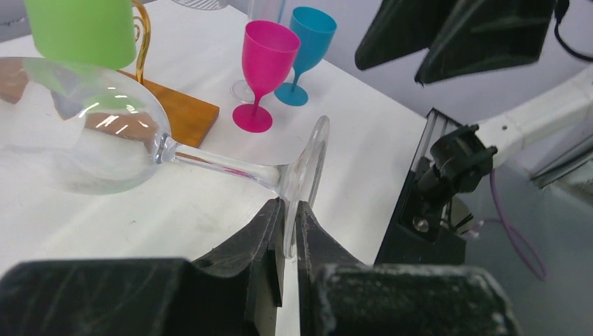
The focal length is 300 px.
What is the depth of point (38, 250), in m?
0.332
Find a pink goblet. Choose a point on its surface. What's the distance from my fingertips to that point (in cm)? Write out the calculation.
Where the fingertips would meet: at (290, 205), depth ≈ 14.9 cm
Pink goblet: at (275, 64), depth ≈ 43.9 cm
Ahead = object depth - fingertip depth = 43.9 - 14.9 = 29.0 cm
Right of the fingertips ≈ -3.2 cm
Down from the fingertips ≈ -17.1 cm
Distance = √(ahead² + right² + down²) = √(29.0² + (-3.2)² + (-17.1)²) = 33.8 cm
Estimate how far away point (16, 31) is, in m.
0.530
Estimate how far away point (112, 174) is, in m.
0.149
